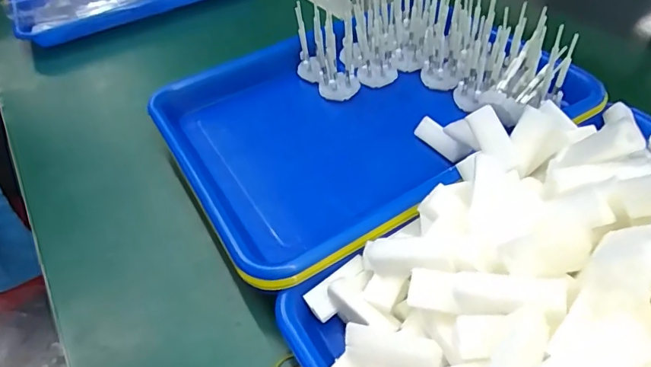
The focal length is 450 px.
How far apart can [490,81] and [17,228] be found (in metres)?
0.909

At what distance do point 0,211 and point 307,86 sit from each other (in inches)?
28.62

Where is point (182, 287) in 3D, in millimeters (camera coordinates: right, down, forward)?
(-106, 77, 335)

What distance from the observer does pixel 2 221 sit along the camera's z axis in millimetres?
865

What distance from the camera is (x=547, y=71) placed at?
0.362 meters

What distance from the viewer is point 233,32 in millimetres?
616

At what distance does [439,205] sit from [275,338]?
13.7 cm

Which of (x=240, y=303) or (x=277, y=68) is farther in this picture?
(x=277, y=68)

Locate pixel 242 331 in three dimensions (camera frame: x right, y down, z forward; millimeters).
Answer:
(-54, 97, 299)

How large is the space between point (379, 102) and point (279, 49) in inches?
4.62

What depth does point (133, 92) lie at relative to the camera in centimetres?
52.1

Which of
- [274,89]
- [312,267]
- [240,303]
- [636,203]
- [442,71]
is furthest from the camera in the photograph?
[274,89]

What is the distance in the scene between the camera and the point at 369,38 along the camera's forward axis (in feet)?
1.491

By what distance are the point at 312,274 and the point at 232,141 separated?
18.3 cm

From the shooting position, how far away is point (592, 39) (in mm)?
1440

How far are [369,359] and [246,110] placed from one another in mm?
294

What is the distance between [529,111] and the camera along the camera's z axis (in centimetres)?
30.3

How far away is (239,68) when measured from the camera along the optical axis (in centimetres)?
45.0

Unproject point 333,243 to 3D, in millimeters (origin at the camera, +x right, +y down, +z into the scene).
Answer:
(5, 38, 286)

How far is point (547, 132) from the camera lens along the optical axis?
29.5 cm

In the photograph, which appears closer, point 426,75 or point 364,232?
point 364,232

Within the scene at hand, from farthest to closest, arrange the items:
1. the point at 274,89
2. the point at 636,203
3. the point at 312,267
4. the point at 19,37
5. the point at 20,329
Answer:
1. the point at 20,329
2. the point at 19,37
3. the point at 274,89
4. the point at 312,267
5. the point at 636,203

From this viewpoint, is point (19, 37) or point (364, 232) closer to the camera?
point (364, 232)
